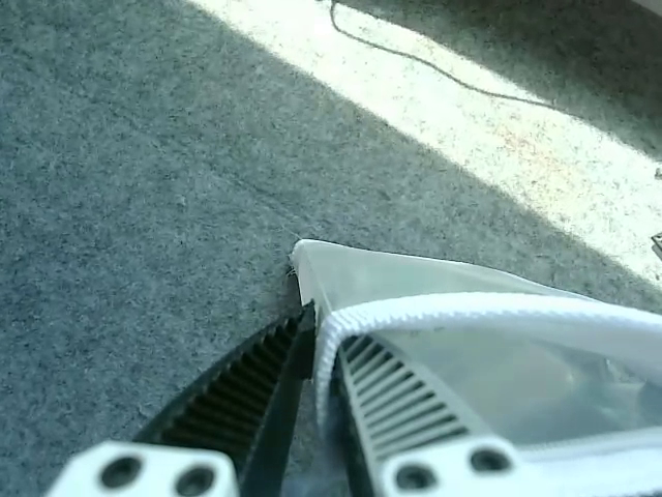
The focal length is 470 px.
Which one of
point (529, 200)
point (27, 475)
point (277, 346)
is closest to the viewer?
point (277, 346)

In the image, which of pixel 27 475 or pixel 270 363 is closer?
pixel 270 363

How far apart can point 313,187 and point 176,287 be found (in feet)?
0.366

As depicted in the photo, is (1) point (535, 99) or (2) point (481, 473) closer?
(2) point (481, 473)

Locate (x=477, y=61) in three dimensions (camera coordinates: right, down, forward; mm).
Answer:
(111, -141, 355)

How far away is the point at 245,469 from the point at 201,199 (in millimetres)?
255

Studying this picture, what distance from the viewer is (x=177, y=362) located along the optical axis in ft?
0.944

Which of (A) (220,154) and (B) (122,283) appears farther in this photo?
(A) (220,154)

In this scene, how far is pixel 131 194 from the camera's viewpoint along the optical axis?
1.018ft

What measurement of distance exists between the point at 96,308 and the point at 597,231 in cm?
33.8

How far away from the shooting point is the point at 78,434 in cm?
27.4

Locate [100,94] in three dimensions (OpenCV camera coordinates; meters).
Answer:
(-0.159, -0.106, 0.325)

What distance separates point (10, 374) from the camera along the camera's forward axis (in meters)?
0.279

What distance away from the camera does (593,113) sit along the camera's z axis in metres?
0.352

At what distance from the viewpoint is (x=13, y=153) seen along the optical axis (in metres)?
0.311

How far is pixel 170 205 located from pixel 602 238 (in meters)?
0.298

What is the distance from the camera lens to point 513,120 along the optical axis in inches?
13.60

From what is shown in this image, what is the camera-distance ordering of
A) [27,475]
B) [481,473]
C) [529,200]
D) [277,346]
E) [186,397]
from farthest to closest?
[529,200] → [27,475] → [277,346] → [186,397] → [481,473]

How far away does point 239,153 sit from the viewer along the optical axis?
0.323 metres

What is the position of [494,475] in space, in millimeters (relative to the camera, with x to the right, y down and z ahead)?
(25, 35, 72)

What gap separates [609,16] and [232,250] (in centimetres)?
35.1

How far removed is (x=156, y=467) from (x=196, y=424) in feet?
0.051

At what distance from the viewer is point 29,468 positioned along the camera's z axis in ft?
0.878
